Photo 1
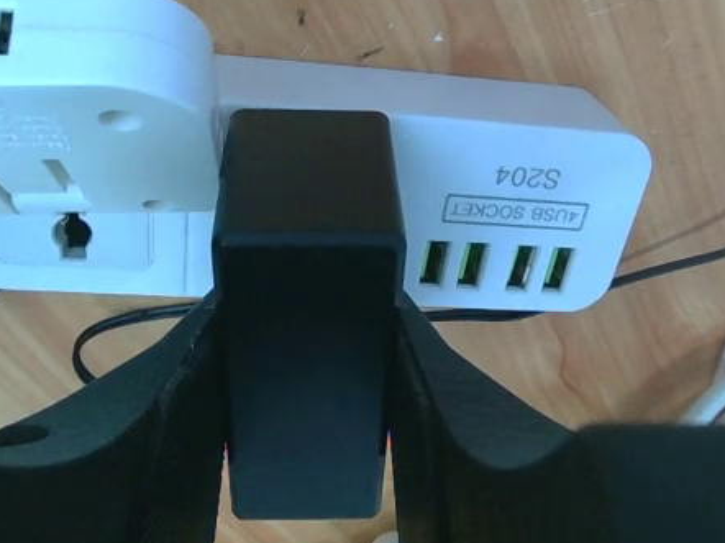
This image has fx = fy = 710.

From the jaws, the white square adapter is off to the left as seen in the photo.
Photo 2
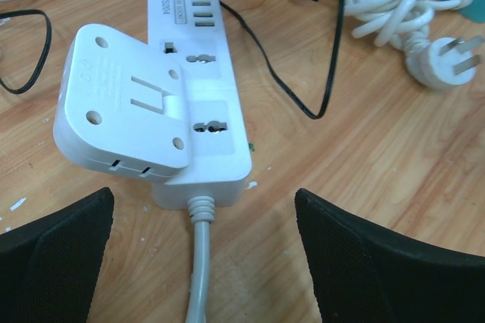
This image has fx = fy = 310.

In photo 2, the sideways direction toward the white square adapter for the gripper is left.
